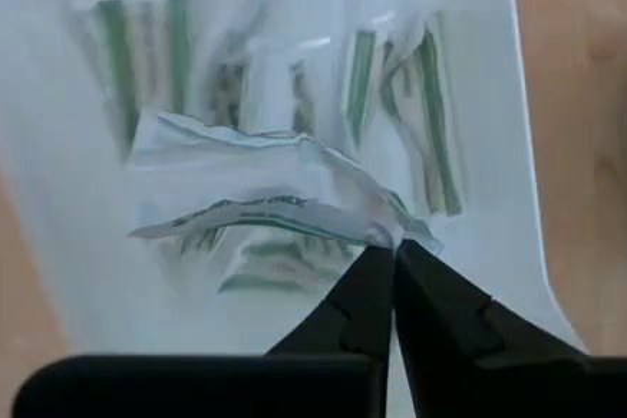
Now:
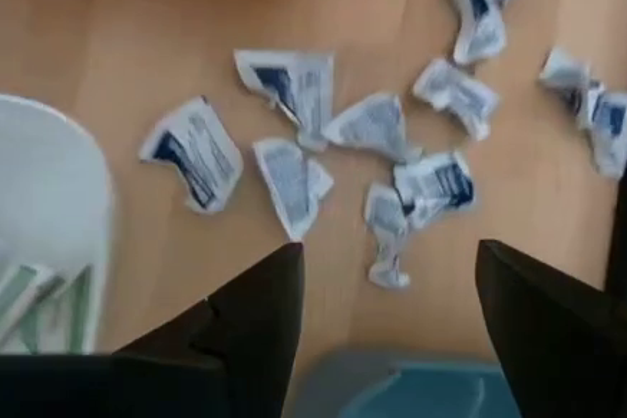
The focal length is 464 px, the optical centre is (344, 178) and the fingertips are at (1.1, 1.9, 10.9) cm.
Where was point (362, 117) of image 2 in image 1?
out of view
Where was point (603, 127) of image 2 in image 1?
out of view
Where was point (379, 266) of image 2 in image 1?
out of view
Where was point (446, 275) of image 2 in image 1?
out of view
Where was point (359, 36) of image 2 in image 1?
out of view
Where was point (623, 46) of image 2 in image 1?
out of view
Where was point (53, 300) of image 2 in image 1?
[401, 64]
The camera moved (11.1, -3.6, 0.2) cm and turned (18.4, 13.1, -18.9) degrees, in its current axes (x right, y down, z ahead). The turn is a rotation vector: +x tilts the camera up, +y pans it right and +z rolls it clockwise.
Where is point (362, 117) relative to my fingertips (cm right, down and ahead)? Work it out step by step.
Match in image 1: out of view, so can't triangulate
Estimated depth ~ 22.5 cm
Right of the camera = (x - centre x) * depth / focal length = (362 - 344) * 22.5 / 464 = 0.9 cm
Down from the camera = (y - centre y) * depth / focal length = (117 - 178) * 22.5 / 464 = -3.0 cm
From the fingertips = (right, down, depth) - fingertips = (0.9, -3.0, 22.5) - (1.1, 1.9, 10.9) = (-0.2, -4.9, 11.6) cm
If I closed now, would that point be between the fingertips? no
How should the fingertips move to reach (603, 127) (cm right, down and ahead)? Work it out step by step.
Match in image 1: out of view, so can't triangulate
Estimated depth ~ 26.5 cm
Right of the camera = (x - centre x) * depth / focal length = (603 - 344) * 26.5 / 464 = 14.8 cm
Down from the camera = (y - centre y) * depth / focal length = (127 - 178) * 26.5 / 464 = -2.9 cm
From the fingertips = (right, down, depth) - fingertips = (14.8, -2.9, 26.5) - (1.1, 1.9, 10.9) = (13.7, -4.8, 15.6) cm
If I closed now, would that point be between the fingertips? no
